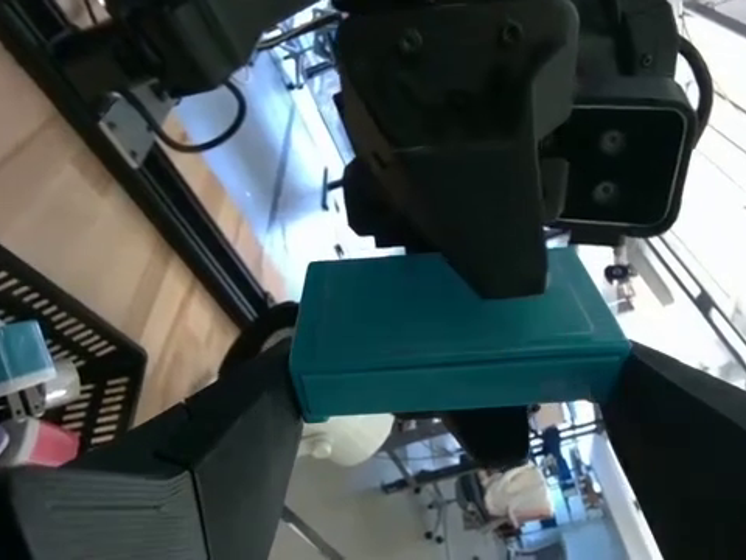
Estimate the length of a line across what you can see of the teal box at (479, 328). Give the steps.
Actual size ≈ 6.2 cm
Edges: (292, 343), (614, 318)
Size in pixels = √((614 - 292)² + (343 - 318)²) = 323 px
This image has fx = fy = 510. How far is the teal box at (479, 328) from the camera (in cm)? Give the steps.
Depth = focal length · actual size / size in pixels = 510 · 6.2 / 323 = 9.8 cm
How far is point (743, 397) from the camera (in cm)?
7.3
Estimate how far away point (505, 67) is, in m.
0.120
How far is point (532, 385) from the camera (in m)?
0.096
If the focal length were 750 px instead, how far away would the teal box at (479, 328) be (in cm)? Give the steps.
Depth = focal length · actual size / size in pixels = 750 · 6.2 / 323 = 14.4 cm
